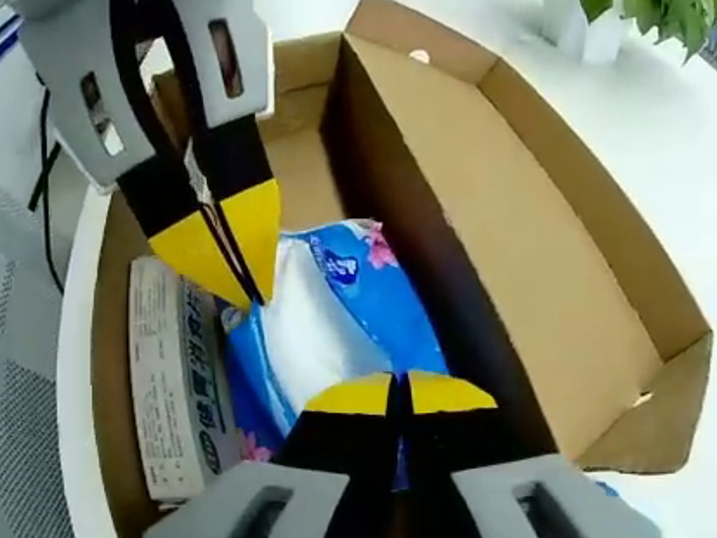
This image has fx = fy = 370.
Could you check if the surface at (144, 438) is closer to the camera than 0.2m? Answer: Yep
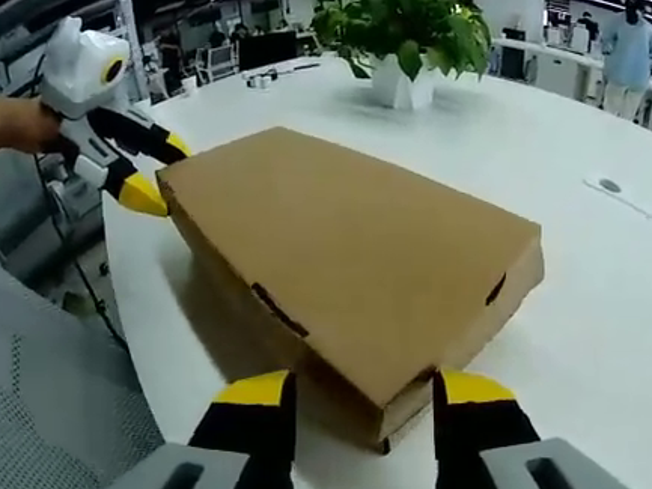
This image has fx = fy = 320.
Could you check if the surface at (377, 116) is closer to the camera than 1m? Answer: Yep
